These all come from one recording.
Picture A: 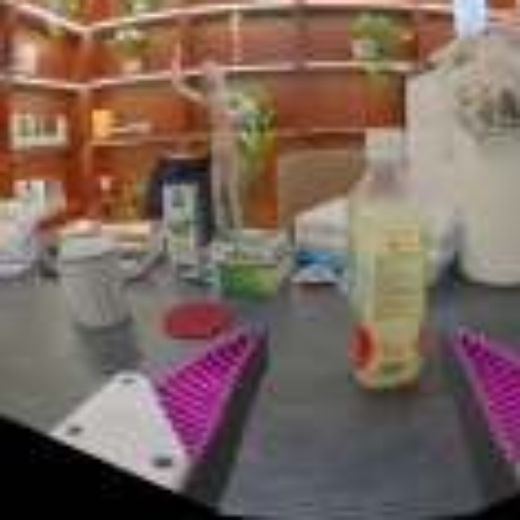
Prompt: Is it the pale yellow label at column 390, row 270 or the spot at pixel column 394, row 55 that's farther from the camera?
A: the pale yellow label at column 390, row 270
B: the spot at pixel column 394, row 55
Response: B

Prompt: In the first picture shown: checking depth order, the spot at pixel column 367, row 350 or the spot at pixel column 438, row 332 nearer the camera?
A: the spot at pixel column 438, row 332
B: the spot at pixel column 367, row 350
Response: B

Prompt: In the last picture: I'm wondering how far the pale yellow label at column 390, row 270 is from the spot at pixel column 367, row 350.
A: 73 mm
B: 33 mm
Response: A

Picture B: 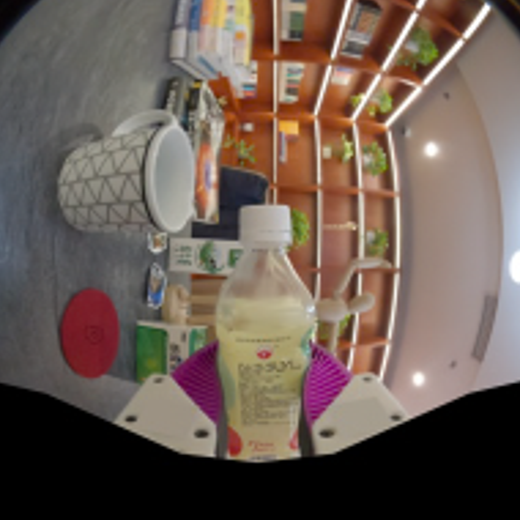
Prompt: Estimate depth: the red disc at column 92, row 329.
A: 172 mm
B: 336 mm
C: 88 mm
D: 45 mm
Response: A

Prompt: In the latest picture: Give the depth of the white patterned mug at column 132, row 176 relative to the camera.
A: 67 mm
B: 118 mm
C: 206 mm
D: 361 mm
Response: B

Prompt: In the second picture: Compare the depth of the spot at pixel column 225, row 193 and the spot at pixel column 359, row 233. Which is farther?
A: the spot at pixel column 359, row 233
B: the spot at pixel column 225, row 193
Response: A

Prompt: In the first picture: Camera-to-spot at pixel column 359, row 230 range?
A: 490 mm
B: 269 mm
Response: B

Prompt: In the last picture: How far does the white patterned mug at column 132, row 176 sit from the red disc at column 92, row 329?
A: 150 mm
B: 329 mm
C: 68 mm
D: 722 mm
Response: A

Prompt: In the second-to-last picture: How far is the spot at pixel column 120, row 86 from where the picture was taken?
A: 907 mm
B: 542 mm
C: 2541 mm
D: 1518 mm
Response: C

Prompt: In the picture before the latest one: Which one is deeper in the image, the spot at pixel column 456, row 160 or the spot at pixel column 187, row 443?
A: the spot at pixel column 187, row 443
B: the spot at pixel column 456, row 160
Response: B

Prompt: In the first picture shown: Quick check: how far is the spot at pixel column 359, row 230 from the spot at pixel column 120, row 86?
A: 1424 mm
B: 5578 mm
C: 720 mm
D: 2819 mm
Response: D

